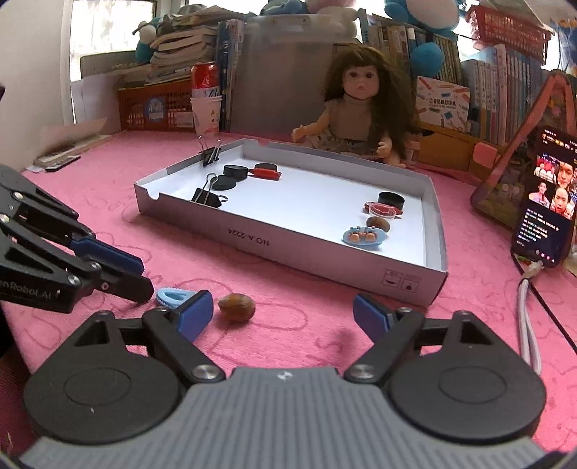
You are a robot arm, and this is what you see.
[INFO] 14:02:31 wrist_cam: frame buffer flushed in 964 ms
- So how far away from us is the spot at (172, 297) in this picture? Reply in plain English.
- Along the camera's viewing axis, the spot at (172, 297) is 16.5 centimeters out.
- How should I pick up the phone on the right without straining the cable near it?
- Lift it gently, minding the cable
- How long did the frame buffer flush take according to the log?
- 964 ms
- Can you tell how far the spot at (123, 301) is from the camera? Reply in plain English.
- Measured from the camera, the spot at (123, 301) is 16.5 centimeters away.
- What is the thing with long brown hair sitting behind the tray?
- A doll
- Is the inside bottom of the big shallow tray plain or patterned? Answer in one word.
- Plain
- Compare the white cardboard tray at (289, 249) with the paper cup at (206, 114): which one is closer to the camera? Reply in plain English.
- Of the white cardboard tray at (289, 249) and the paper cup at (206, 114), the lower depth value goes to the white cardboard tray.
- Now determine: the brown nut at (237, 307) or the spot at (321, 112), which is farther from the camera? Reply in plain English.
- Measured from the camera, the farther of the brown nut at (237, 307) and the spot at (321, 112) is the spot at (321, 112).
